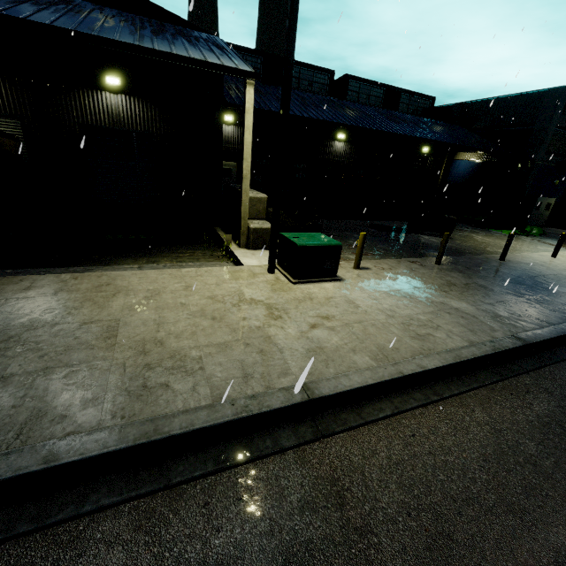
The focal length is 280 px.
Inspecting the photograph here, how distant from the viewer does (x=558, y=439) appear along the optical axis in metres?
3.97

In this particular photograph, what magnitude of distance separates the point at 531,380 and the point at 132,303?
7737mm

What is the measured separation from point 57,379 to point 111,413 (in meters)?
1.07

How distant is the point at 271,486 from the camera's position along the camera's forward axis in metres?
3.02

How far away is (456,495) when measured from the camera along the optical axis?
3.12 m

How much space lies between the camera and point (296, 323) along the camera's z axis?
18.7ft

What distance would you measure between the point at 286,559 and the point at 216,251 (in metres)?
10.7

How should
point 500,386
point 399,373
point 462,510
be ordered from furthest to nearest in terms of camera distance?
point 500,386, point 399,373, point 462,510

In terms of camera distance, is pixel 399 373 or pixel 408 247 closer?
pixel 399 373

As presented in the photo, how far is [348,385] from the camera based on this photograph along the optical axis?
4148 millimetres

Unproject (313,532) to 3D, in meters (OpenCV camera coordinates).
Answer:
(0.29, 2.36, 2.67)

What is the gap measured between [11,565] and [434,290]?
9005 millimetres

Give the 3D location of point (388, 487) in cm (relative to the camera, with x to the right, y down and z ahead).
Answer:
(117, 226, 313)

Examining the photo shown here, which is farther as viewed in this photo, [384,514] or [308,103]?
[308,103]

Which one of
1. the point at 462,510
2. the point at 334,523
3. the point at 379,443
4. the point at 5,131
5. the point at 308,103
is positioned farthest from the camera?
the point at 308,103

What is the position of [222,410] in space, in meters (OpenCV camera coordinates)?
(-0.75, 1.59, 3.51)

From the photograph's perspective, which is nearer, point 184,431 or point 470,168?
point 184,431

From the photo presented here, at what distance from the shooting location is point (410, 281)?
28.3 ft

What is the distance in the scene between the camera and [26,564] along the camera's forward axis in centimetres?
229

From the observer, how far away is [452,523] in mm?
2854

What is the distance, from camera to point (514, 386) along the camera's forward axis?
492 centimetres

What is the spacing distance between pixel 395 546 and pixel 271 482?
50.7 inches

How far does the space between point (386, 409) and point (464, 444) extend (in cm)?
102
